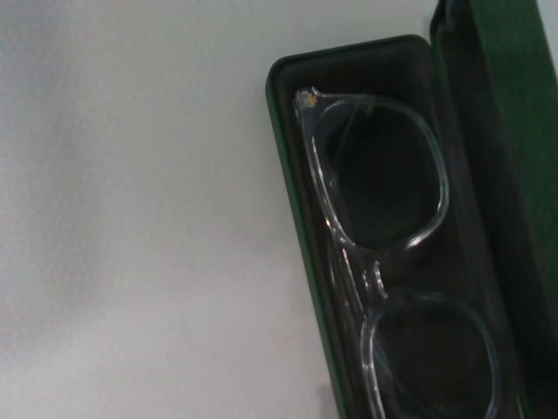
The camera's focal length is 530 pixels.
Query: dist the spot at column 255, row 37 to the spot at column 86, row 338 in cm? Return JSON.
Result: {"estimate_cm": 13.6}
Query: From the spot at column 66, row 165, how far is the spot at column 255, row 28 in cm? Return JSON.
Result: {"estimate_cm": 9.4}
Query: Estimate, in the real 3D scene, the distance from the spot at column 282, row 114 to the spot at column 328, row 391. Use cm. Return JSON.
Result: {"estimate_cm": 11.2}
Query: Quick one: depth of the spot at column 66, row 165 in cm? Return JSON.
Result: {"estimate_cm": 20.5}
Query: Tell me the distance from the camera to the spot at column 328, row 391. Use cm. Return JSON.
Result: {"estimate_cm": 21.4}
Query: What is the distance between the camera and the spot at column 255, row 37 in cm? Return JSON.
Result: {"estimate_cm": 22.0}
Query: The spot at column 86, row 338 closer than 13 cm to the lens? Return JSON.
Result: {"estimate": false}
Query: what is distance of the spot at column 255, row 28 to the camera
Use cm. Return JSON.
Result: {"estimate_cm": 22.0}
